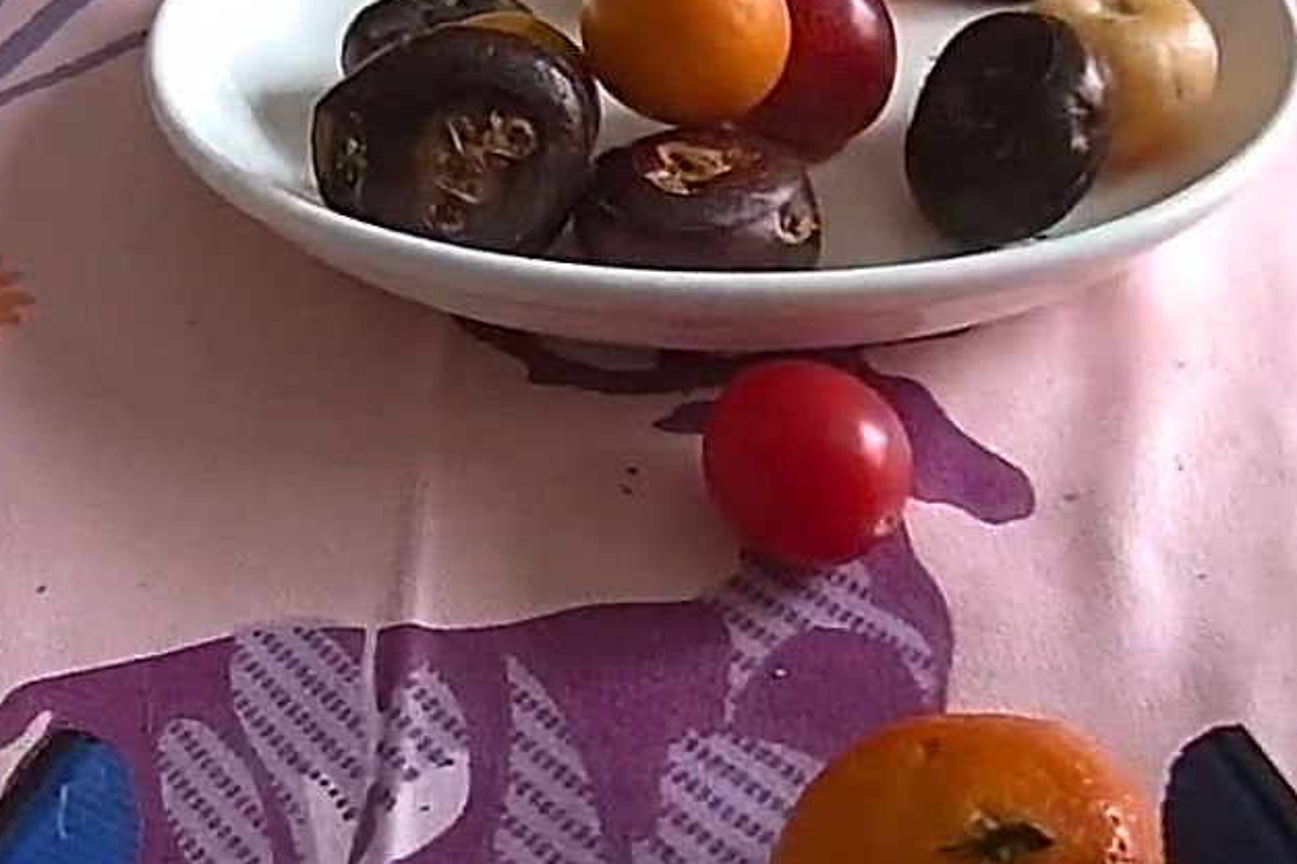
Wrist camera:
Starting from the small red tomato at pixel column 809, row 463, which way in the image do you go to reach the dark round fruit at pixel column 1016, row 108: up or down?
up
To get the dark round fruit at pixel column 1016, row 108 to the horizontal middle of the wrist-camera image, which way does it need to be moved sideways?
left
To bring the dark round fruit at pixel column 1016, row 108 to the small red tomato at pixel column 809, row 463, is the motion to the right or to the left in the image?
left
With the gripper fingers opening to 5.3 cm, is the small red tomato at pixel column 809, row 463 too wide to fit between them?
no
